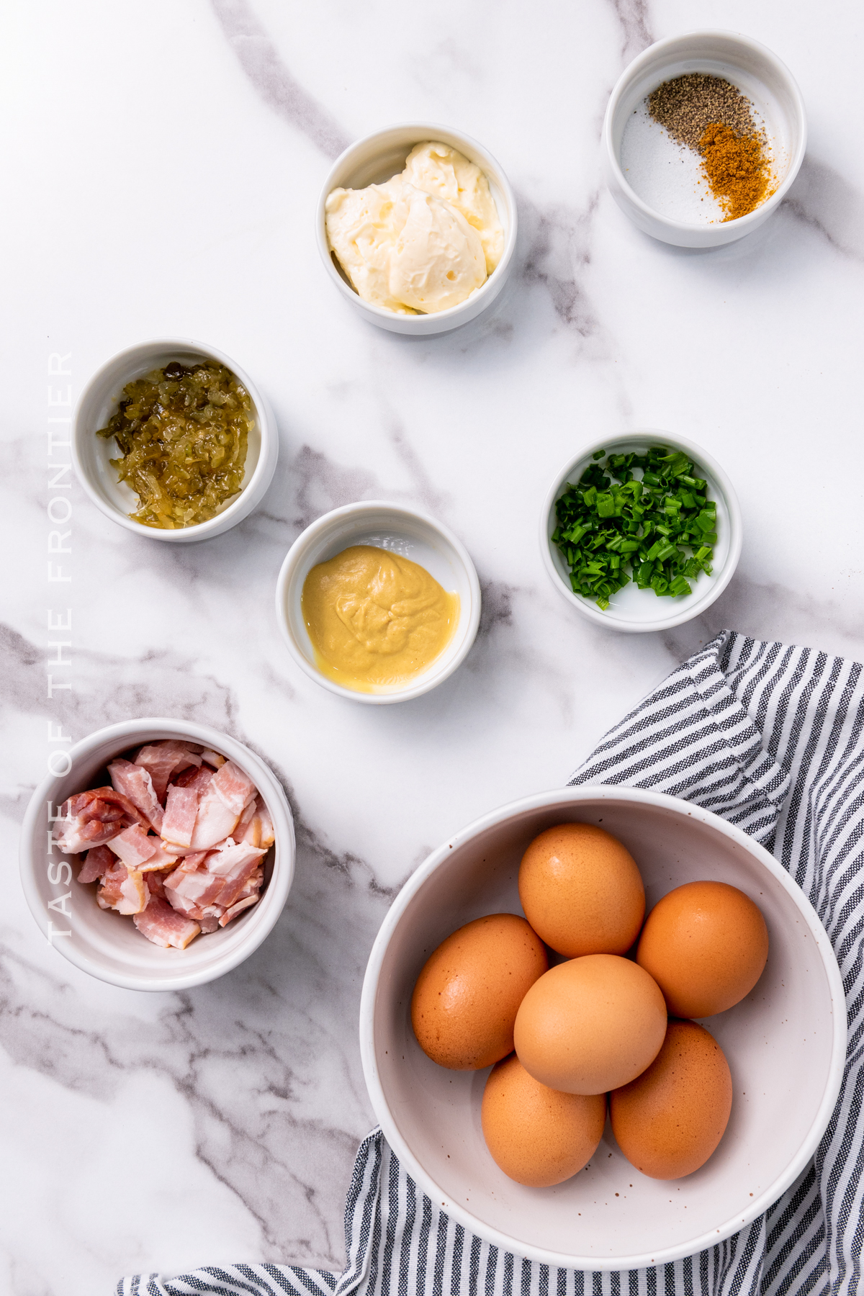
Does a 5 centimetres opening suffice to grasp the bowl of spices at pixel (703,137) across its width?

no

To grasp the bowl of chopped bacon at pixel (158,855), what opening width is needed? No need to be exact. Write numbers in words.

ten centimetres

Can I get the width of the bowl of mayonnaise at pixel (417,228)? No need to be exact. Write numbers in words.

seven centimetres

